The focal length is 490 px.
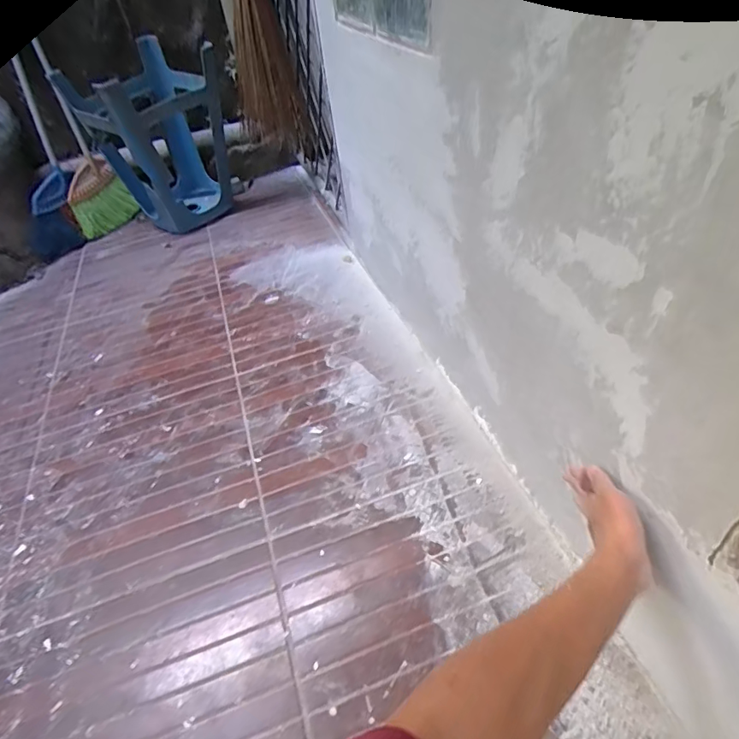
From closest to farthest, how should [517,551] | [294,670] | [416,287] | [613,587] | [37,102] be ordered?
[613,587] < [294,670] < [517,551] < [416,287] < [37,102]

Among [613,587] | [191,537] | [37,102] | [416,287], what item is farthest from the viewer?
[37,102]

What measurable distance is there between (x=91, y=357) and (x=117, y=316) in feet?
0.528

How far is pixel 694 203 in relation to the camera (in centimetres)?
33.3

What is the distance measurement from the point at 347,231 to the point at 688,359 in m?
1.030

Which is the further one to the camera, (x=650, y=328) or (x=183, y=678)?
(x=183, y=678)

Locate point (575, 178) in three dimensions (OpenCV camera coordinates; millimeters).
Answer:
(183, -170, 438)

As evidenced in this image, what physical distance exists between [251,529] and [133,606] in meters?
0.189

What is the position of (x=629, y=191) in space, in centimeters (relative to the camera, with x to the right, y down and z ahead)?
(20.3, -13.9, 38.4)

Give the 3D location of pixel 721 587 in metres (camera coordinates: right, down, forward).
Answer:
(0.293, 0.181, 0.410)

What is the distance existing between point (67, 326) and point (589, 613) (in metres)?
1.265

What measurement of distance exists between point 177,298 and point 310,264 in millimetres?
347

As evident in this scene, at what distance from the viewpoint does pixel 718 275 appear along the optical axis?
1.087ft

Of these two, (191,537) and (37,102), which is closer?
(191,537)

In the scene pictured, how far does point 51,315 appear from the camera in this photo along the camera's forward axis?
123.5 centimetres

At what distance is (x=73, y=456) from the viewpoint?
912 millimetres

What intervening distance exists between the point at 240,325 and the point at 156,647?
0.670 m

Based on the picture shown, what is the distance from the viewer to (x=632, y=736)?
0.531m

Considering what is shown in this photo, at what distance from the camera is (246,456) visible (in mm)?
876

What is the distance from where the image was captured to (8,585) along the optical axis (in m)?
0.744

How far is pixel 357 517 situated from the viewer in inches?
29.83

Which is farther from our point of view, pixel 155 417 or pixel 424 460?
pixel 155 417

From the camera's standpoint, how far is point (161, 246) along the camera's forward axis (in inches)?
55.71
